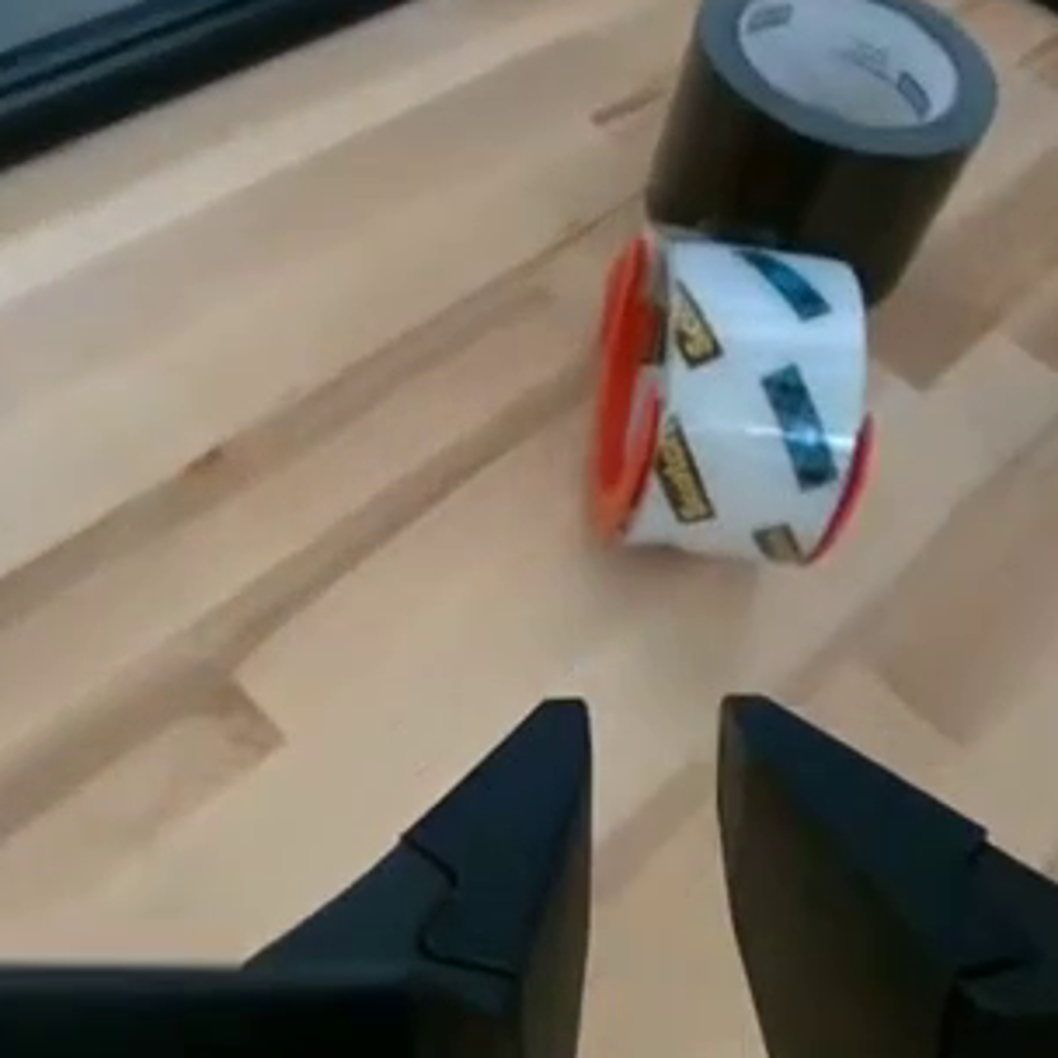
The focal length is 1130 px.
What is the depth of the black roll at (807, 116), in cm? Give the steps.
Actual span ≈ 9.7 cm
Opposite edges: (684, 70), (958, 172)
Apparent span = √((958 - 684)² + (172 - 70)²) = 292 px
Distance = focal length · actual span / apparent span = 1130 · 9.7 / 292 = 37.5 cm
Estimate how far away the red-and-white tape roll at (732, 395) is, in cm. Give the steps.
Actual span ≈ 8.0 cm
Opposite edges: (721, 556), (746, 248)
Apparent span = √((746 - 721)² + (556 - 248)²) = 309 px
Distance = focal length · actual span / apparent span = 1130 · 8.0 / 309 = 29.3 cm
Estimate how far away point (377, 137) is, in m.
0.432
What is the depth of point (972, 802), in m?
0.320
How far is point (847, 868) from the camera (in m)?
0.070
